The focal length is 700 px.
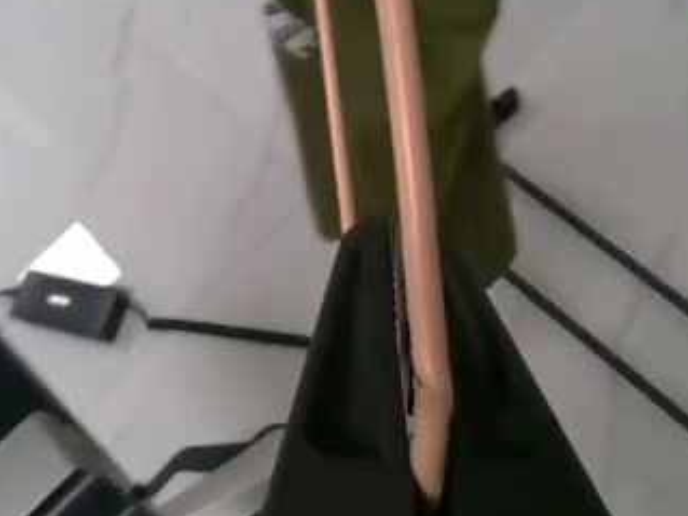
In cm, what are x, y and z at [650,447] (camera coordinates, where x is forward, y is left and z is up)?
(105.4, -46.3, -28.8)

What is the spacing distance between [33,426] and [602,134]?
3.618 feet

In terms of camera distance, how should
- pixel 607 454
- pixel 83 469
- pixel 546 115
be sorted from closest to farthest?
pixel 83 469
pixel 607 454
pixel 546 115

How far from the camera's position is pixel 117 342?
4.069 ft

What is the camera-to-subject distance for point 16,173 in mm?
1414

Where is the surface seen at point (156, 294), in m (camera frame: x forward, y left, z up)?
(1.265, 0.345, -0.067)

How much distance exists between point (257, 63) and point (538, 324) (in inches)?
30.34

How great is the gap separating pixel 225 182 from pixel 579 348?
2.330 ft

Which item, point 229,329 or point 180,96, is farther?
point 180,96

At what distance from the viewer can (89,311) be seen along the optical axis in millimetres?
1233

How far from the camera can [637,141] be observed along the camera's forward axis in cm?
123.2

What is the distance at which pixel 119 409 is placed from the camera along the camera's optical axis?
119.5cm

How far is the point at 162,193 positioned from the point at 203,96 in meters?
0.238

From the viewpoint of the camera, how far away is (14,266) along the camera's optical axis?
1327 millimetres

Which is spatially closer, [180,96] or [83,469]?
[83,469]

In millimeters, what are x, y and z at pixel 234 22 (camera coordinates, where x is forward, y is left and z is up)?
(1493, 239, 507)

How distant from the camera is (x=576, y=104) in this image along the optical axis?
1280 mm

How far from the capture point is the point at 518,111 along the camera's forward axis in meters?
1.298

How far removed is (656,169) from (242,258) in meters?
0.746

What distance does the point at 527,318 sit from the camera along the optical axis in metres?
1.159

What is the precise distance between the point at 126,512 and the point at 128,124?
3.722 ft

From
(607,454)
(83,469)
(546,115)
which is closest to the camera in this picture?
(83,469)

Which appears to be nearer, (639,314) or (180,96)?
(639,314)
